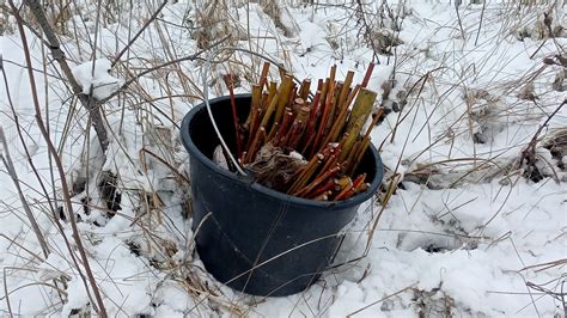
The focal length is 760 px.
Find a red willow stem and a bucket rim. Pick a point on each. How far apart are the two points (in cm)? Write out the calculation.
Red willow stem: at (235, 114), depth ≈ 116.4 cm
Bucket rim: at (267, 189), depth ≈ 105.6 cm
Difference in the image plane ≈ 12.2 cm
Depth difference = 116.4 - 105.6 = 10.8 cm
Total distance = √(difference in the image plane² + depth difference²) = √(12.2² + 10.8²) = 16.3 cm
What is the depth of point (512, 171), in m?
1.381
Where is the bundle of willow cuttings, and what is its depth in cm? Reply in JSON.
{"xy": [308, 135], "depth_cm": 116.3}
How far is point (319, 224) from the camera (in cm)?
111.2
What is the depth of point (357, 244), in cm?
129.0
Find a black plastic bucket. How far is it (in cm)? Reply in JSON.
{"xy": [260, 214], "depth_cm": 109.8}
